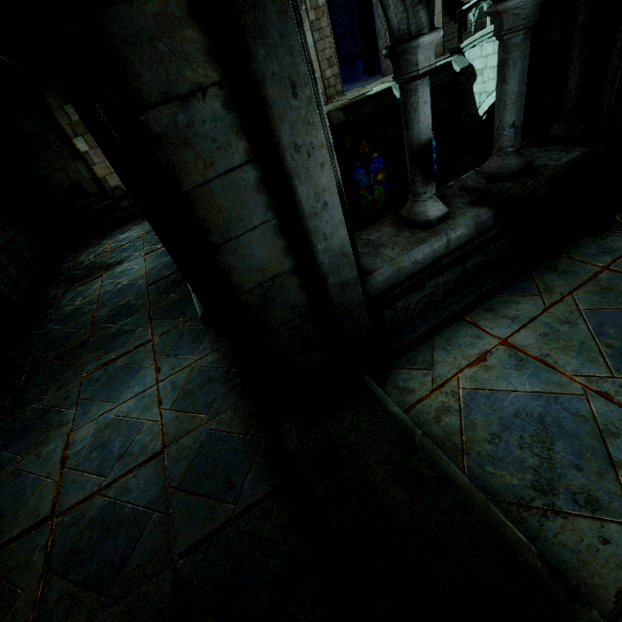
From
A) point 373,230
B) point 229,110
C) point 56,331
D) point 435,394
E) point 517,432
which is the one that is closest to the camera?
point 229,110

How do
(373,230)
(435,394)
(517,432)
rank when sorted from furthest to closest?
(373,230)
(435,394)
(517,432)

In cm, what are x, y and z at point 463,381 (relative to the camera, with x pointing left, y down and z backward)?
(-123, 57, -252)

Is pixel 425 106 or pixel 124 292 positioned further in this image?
pixel 124 292

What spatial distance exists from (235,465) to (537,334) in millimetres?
2723

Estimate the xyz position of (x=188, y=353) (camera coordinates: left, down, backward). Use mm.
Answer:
(1512, 520, -3824)

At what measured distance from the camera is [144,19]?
1.21 metres

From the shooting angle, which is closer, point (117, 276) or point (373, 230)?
point (373, 230)

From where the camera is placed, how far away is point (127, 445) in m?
2.97

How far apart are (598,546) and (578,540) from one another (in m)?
0.08

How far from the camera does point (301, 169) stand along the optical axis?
166 cm

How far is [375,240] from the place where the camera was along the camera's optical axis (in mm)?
2727

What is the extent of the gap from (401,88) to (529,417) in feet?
7.99

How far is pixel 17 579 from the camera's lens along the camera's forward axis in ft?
7.53

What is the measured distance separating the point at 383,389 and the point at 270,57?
2.36m

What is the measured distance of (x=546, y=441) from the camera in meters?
2.02

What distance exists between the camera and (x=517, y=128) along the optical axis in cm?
264

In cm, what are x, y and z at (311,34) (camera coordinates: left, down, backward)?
(-2, -1075, -1209)

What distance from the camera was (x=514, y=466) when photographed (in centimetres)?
197

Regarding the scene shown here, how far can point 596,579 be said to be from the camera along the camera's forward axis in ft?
4.96

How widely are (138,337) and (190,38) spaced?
3.97 meters

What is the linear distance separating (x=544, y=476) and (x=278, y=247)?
2127mm

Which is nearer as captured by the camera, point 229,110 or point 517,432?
point 229,110
